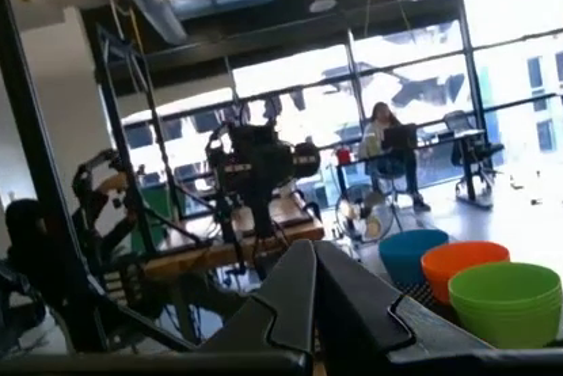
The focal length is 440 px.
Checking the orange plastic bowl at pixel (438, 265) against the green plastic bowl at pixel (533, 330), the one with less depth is the green plastic bowl.
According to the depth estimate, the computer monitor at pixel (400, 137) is four hundred seventy-three centimetres from the camera.
